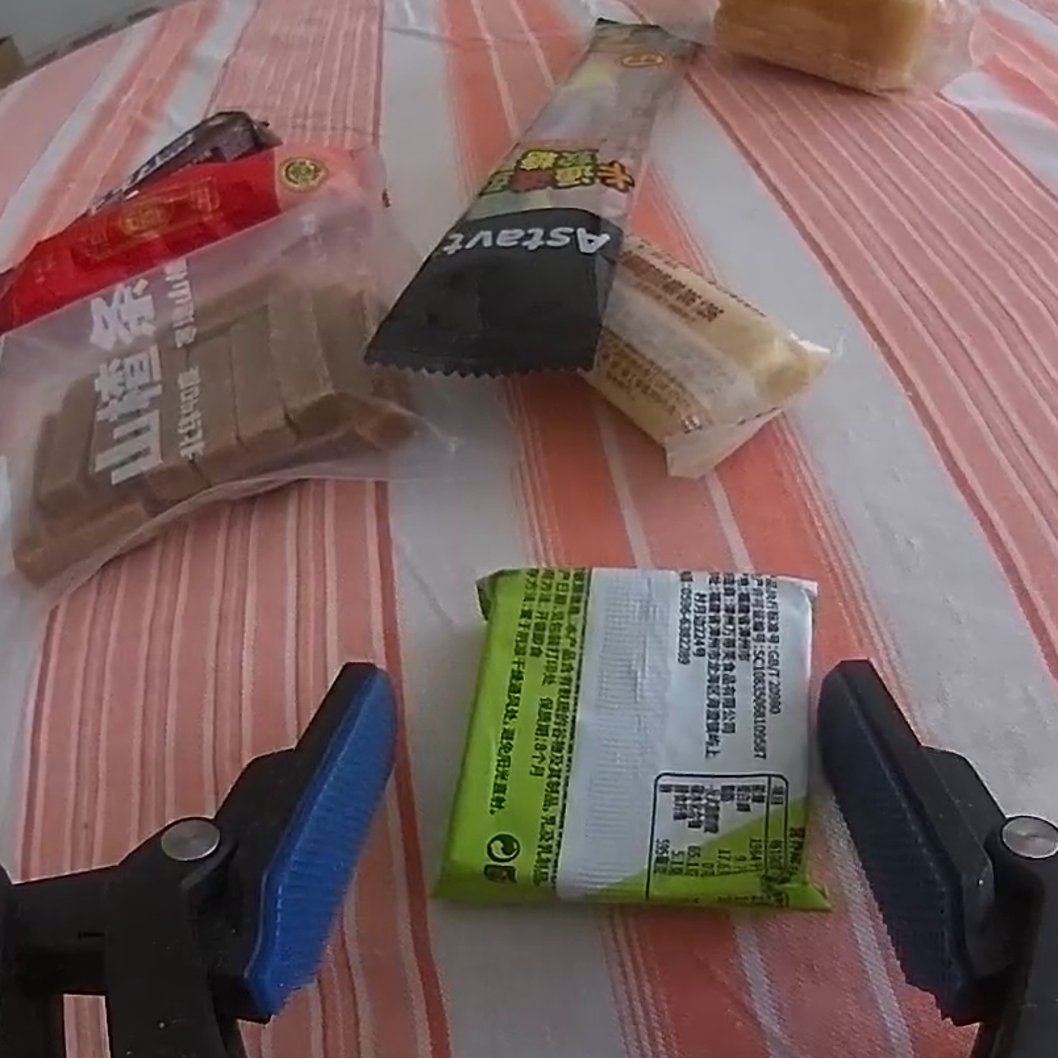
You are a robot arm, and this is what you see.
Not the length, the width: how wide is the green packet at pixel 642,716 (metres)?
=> 0.049 m.
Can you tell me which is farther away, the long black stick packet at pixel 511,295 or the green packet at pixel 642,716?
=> The long black stick packet.
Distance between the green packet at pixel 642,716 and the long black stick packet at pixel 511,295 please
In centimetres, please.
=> 8.1 cm.
